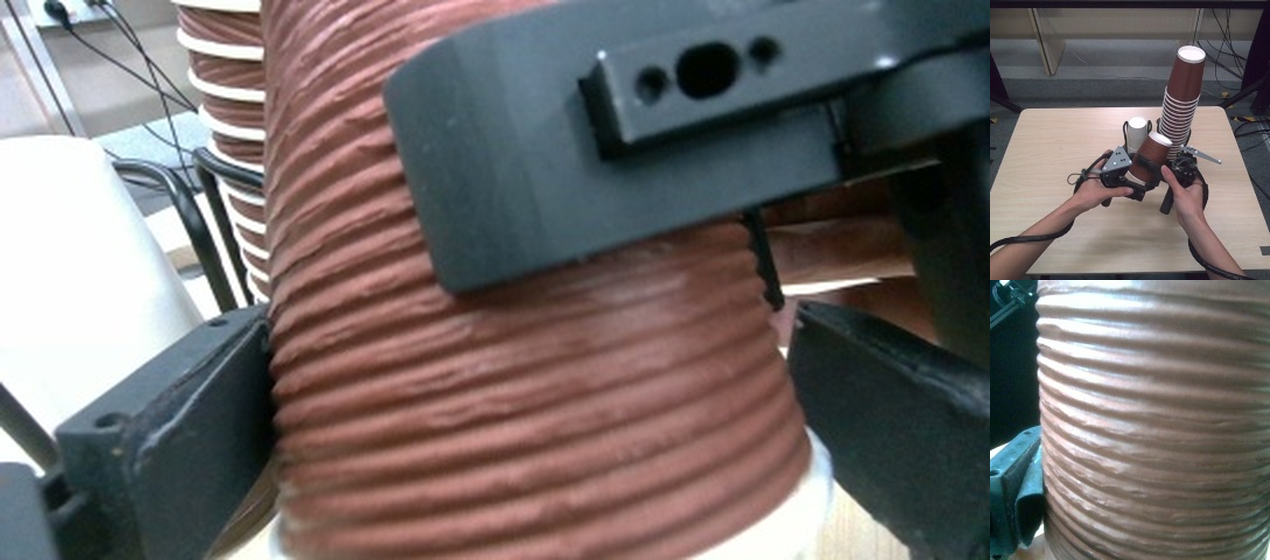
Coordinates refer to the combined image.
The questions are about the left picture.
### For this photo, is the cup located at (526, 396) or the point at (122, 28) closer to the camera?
the cup located at (526, 396)

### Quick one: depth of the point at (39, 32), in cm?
113.9 cm

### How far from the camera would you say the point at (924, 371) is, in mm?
73 mm

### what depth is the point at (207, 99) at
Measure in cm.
18.8 cm

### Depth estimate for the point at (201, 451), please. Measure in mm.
70 mm

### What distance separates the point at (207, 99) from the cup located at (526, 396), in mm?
192 mm

